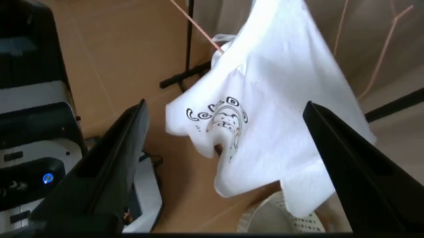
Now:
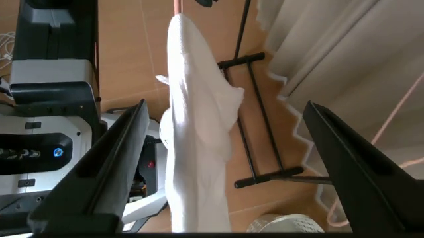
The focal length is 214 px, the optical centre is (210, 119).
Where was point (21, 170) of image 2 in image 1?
[12, 205]
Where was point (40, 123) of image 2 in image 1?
[21, 152]
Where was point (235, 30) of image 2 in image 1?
[180, 45]
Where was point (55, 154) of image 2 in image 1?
[45, 180]
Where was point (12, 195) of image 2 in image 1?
[6, 233]
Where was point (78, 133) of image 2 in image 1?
[67, 153]
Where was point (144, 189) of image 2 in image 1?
[127, 217]
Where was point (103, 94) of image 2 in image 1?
hidden
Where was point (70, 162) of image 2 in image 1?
hidden
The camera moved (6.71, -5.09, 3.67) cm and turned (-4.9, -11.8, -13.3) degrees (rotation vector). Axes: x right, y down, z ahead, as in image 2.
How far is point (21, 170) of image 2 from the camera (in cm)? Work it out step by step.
Match in image 1: (12, 205)
Lens distortion: small
Without the rotation = (12, 205) rotated by (4.9, 11.8, 13.3) degrees = (75, 139)
Disparity in x = 75 − 21 = 54 px
Pixels from centre = 75 − 210 = -135 px
Depth = (focal length × move right − pixels from centre × move ahead) / disparity = (214 × 6.71 − (-135) × 3.67) / 54 = (1435.94 − (-495.45)) / 54 = 1931.39 / 54 = 35.8 cm
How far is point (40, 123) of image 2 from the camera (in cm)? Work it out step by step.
Match in image 1: (21, 152)
Lens distortion: small
Without the rotation = (21, 152) rotated by (4.9, 11.8, 13.3) degrees = (88, 97)
Disparity in x = 88 − 40 = 48 px
Pixels from centre = 88 − 210 = -122 px
Depth = (focal length × move right − pixels from centre × move ahead) / disparity = (214 × 6.71 − (-122) × 3.67) / 48 = (1435.94 − (-447.74)) / 48 = 1883.68 / 48 = 39.2 cm
